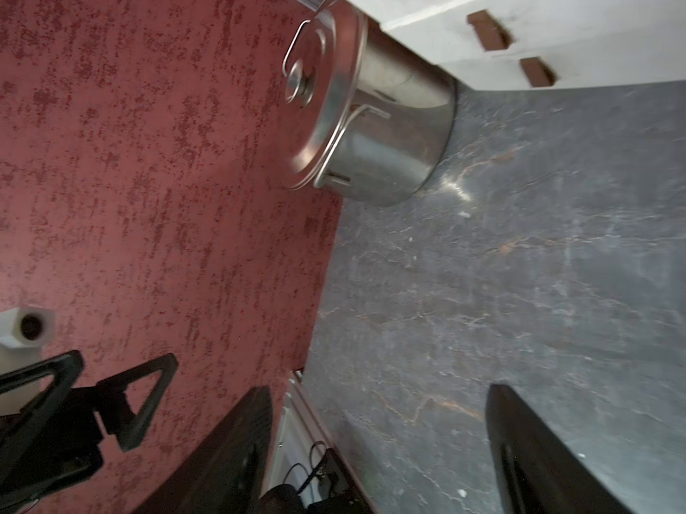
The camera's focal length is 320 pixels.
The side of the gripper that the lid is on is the left.
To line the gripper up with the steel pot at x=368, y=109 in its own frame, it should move 1.0 cm left and 3.3 cm up.
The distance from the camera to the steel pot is 37.0 cm.
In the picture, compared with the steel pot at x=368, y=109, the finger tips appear lower.
